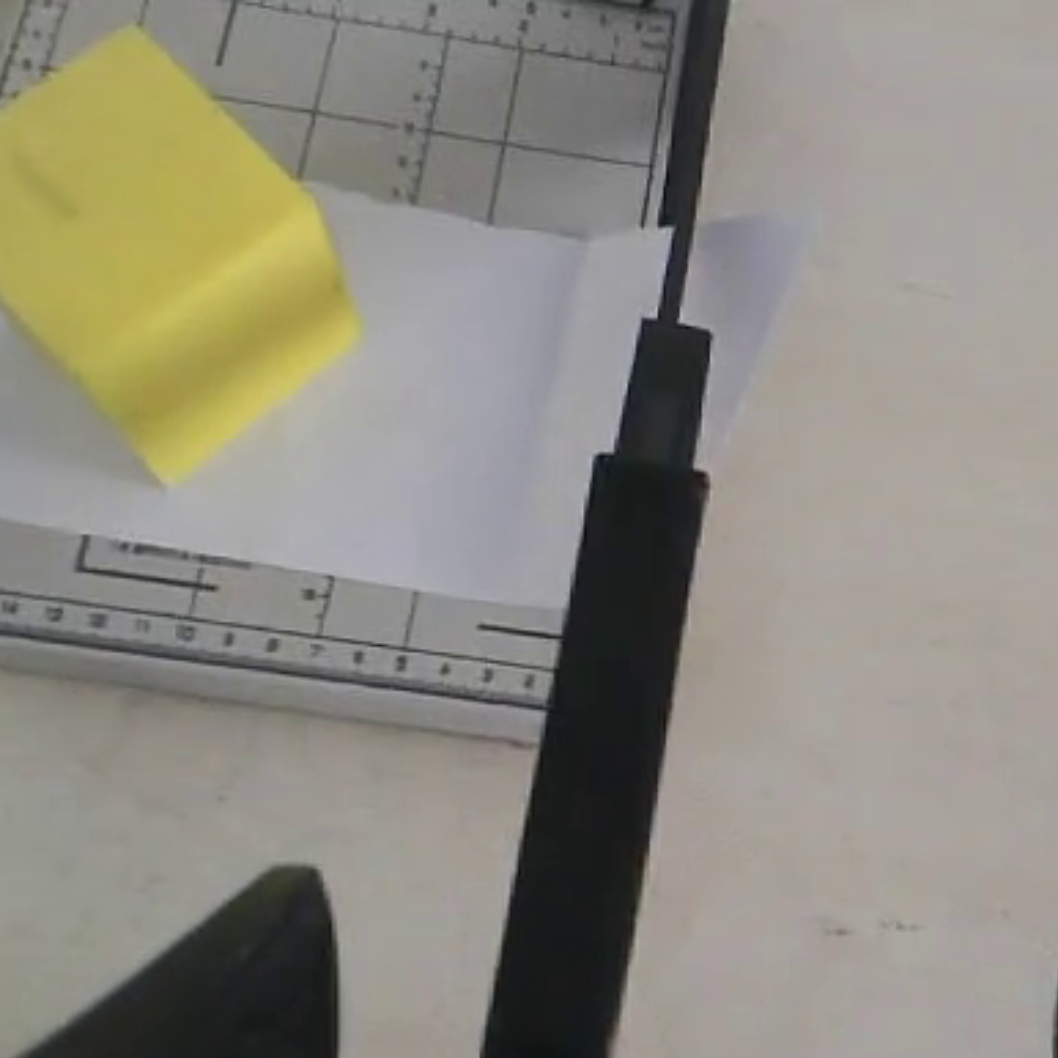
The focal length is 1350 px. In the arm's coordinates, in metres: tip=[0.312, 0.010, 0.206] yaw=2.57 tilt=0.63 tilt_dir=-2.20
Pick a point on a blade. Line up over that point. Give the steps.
Blade: pixel (596, 820)
Where the gripper would land: (651, 981)
Error right in the picture ≈ -0.011 m
Error up in the picture ≈ 0.021 m
Picture right, in the arm's axes = (cos(yaw), sin(yaw)) = (cos(2.57), sin(2.57)) = (-0.841, 0.541)
Picture up, in the arm's axes = (-sin(yaw), cos(yaw)) = (-0.541, -0.841)
Move = error right · picture right + error up · picture up = -0.011 · (-0.841, 0.541) + 0.021 · (-0.541, -0.841) = (-0.002, -0.024) m
Goal = tip + move = (0.312, 0.010) + (-0.002, -0.024) = (0.310, -0.014) m
Length of the move = √((-0.002)² + (-0.024)²) = 0.024 m
Lined up already (within 0.02 m)? 0.024 ≥ 0.02, so no
